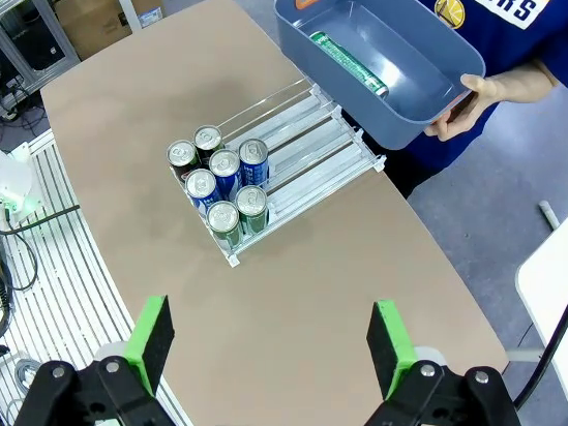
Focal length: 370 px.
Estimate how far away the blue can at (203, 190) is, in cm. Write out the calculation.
Physical size ~ 4.6 cm
Edges: (191, 197), (216, 185)
Size in the image = sqrt((216 - 191)**2 + (197 - 185)**2) = 28 px
Depth = focal length * physical size / size in the image = 370 * 4.6 / 28 = 60.8 cm
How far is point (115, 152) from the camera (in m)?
0.793
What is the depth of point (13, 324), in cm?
78.5
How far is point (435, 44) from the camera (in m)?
0.499
